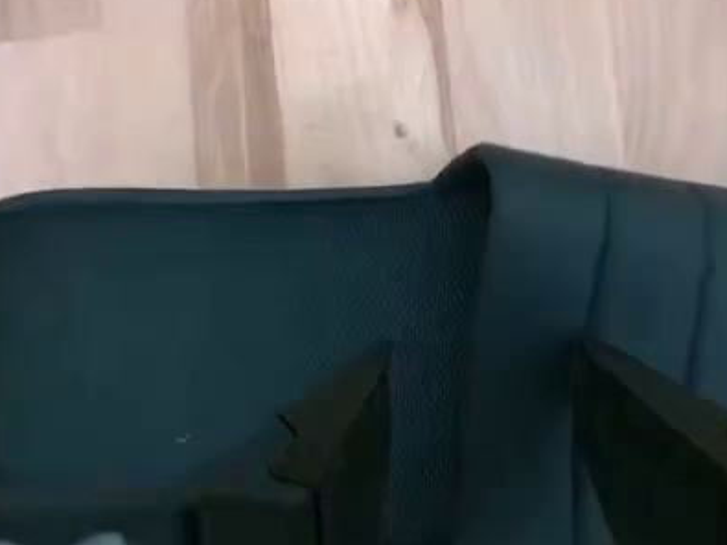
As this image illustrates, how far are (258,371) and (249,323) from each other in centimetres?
1.3

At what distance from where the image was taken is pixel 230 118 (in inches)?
6.79

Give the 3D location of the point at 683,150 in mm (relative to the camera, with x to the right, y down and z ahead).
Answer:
(89, -34, 156)

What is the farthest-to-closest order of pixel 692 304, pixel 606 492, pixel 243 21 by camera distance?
pixel 243 21 → pixel 692 304 → pixel 606 492

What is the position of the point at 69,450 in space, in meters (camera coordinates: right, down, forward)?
(-0.078, 0.047, 0.166)

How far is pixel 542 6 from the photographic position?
0.160 m

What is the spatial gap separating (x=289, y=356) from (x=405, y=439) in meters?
0.037

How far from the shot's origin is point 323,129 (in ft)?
0.555

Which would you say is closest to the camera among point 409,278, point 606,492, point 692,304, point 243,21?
point 606,492

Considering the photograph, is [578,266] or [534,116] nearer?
[578,266]

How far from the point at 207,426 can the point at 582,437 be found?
0.335 feet

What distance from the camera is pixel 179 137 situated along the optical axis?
0.175 meters

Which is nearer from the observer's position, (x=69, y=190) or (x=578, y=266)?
(x=578, y=266)

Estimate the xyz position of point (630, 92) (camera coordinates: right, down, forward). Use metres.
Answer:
(0.074, -0.050, 0.157)

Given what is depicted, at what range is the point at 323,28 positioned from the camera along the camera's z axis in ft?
0.553

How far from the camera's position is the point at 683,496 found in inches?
2.54

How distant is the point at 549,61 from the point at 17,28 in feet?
0.503

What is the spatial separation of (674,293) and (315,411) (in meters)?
0.082

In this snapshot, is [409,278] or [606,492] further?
[409,278]

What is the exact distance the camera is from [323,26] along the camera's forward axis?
0.169 meters

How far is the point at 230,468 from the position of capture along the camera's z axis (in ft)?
0.208

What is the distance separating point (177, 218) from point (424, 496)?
0.096 m

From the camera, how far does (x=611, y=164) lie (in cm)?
15.8
